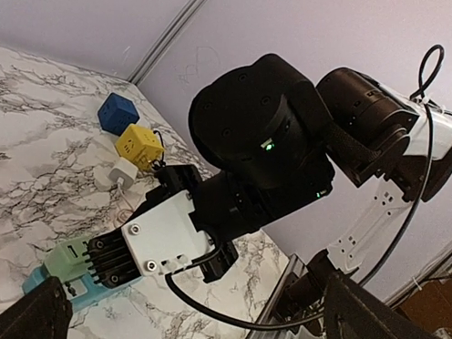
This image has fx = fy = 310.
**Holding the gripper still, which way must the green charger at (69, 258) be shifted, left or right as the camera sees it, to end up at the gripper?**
right

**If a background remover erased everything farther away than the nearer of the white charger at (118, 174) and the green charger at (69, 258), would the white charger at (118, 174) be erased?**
yes

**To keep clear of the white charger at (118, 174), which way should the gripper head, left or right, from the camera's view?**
right

